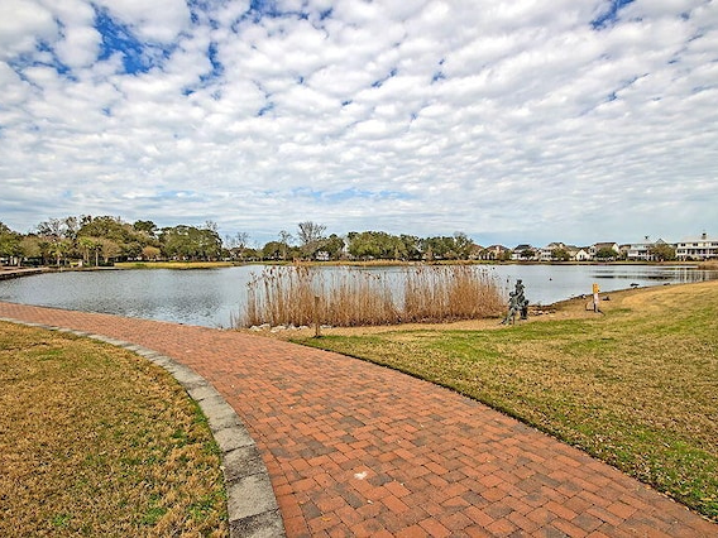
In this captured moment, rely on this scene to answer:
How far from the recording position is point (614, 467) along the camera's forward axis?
9.53 feet

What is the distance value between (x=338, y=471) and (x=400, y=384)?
2017 millimetres

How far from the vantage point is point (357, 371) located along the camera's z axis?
5308 mm

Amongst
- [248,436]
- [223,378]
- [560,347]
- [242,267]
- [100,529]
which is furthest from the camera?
[242,267]

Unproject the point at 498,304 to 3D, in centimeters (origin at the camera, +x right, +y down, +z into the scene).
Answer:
(433, 112, 1342)

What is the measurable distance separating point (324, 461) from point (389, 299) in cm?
904

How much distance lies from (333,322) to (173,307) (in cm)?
850

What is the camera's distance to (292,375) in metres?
5.11

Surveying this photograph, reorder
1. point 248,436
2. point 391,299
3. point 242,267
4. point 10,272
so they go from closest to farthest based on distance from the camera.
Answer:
1. point 248,436
2. point 391,299
3. point 10,272
4. point 242,267

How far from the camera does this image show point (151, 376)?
16.0 ft

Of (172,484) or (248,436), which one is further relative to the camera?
(248,436)

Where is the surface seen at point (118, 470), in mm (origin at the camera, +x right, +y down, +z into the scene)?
(-1507, 1263, 2718)

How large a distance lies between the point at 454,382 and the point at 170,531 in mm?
3306

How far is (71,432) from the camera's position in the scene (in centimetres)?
326

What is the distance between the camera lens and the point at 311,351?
257 inches

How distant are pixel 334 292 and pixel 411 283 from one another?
2243 mm

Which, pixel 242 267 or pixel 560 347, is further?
pixel 242 267

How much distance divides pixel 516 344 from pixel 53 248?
64403mm

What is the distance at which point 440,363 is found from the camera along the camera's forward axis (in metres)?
5.70

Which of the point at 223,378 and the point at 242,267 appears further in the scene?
the point at 242,267

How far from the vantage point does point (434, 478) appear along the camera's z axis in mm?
2761

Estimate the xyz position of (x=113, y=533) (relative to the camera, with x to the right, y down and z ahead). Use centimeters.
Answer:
(-119, 129, 211)

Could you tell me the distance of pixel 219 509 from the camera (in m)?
2.34
